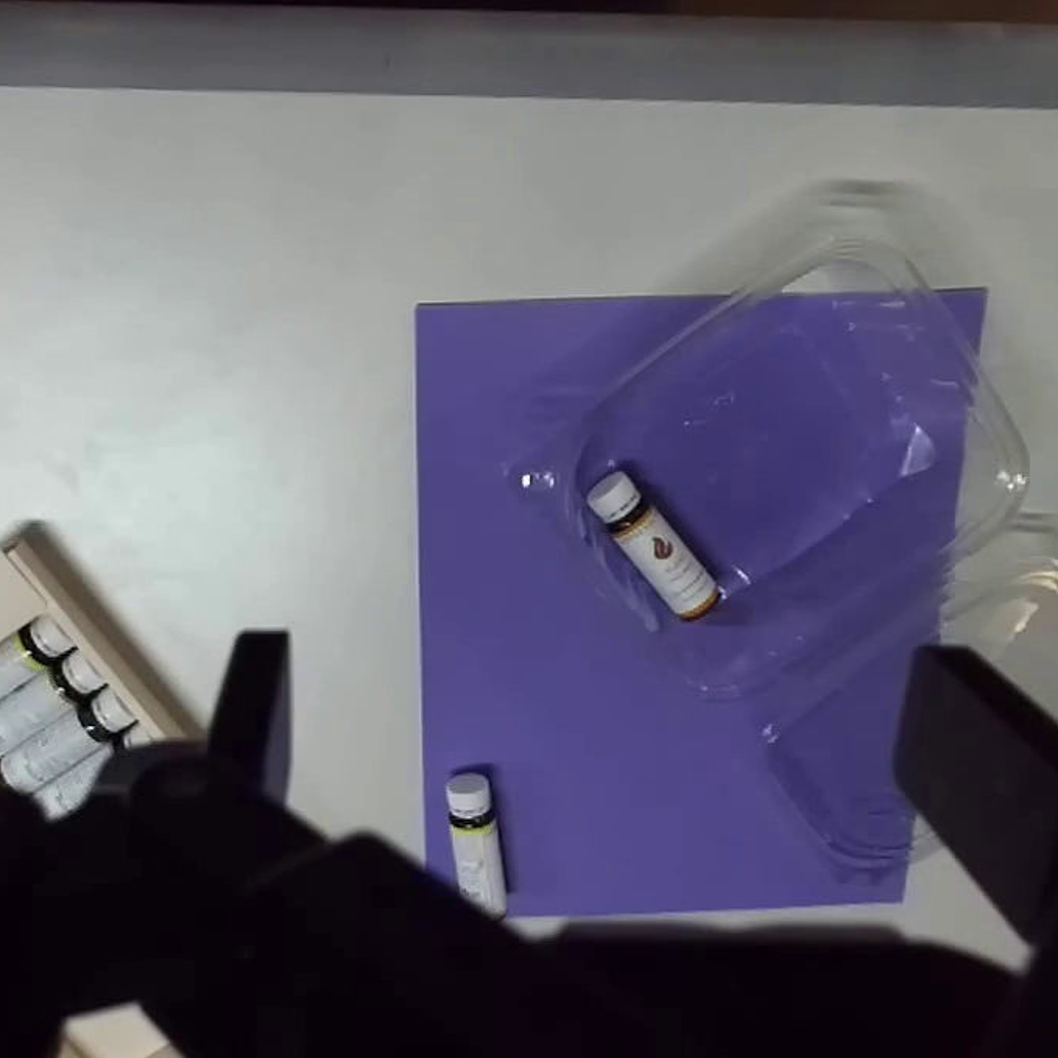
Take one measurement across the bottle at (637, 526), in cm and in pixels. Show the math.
True size ≈ 8.4 cm
Edge pixels: (600, 480), (707, 612)
Size in pixels = √((707 − 600)² + (612 − 480)²) = 170 px
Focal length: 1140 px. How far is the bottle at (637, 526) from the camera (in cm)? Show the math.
Depth = focal length × true size ÷ size in pixels = 1140 × 8.4 ÷ 170 = 56.3 cm
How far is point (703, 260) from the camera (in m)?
0.516
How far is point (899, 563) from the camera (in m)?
0.562
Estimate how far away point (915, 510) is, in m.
0.553
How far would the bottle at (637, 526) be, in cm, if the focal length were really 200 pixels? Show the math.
Depth = focal length × true size ÷ size in pixels = 200 × 8.4 ÷ 170 = 9.9 cm
